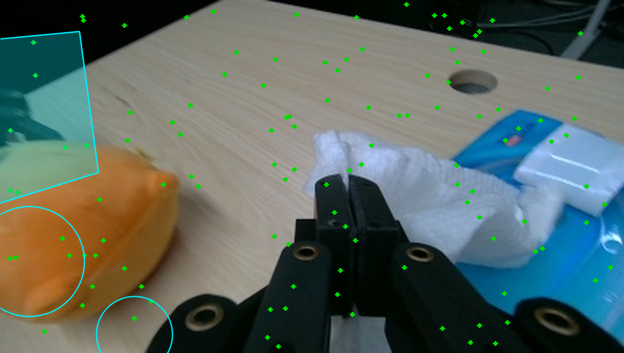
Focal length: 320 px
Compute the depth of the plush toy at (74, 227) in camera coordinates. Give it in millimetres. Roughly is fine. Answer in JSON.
{"answer_mm": 179}
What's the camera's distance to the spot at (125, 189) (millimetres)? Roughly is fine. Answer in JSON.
{"answer_mm": 201}
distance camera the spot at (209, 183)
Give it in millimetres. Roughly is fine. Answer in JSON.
{"answer_mm": 309}
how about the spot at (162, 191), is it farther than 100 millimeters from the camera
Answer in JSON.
{"answer": true}
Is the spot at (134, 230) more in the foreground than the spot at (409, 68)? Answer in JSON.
{"answer": true}
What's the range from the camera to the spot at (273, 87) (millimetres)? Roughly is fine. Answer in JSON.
{"answer_mm": 407}
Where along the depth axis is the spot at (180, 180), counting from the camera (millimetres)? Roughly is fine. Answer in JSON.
{"answer_mm": 320}
